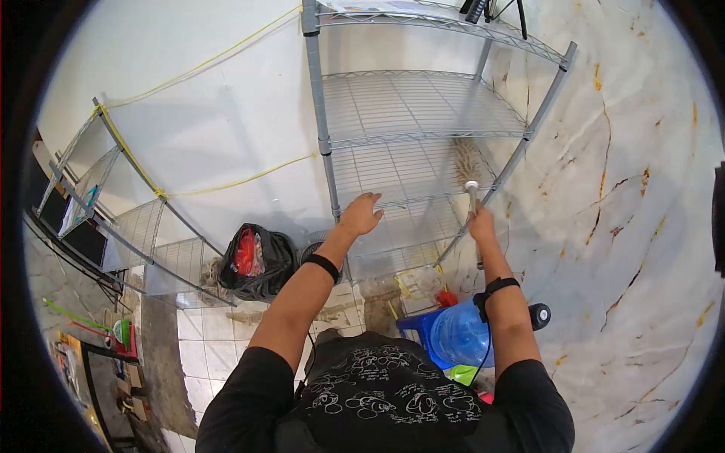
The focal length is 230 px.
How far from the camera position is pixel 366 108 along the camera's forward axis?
0.523 m

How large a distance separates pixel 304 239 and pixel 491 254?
1181 millimetres

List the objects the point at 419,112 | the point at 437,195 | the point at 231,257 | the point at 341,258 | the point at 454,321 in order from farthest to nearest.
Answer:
1. the point at 231,257
2. the point at 454,321
3. the point at 437,195
4. the point at 419,112
5. the point at 341,258

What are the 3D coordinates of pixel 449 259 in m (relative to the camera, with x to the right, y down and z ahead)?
(0.452, 0.248, 1.388)

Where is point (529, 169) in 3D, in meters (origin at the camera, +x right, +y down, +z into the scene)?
(0.508, -0.169, 0.641)

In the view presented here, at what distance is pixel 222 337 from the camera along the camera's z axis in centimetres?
116.6

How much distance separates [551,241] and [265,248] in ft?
3.772

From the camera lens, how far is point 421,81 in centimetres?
63.0

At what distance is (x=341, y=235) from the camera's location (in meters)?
0.462

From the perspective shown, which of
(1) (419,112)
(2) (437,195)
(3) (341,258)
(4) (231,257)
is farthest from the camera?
(4) (231,257)

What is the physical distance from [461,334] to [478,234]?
18.97 inches

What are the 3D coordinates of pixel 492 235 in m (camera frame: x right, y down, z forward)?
(0.284, 0.037, 0.521)

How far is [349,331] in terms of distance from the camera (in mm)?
1294

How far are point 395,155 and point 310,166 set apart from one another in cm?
42.9

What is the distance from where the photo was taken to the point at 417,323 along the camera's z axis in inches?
39.33

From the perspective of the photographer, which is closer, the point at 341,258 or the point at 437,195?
the point at 341,258

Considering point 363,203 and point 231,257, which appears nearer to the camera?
point 363,203

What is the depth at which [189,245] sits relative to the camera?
1062 mm

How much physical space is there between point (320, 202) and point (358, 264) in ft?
1.766

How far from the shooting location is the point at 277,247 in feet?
3.103

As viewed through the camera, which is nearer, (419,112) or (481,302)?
(481,302)

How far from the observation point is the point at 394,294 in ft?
4.750

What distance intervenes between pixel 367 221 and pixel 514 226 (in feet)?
1.934
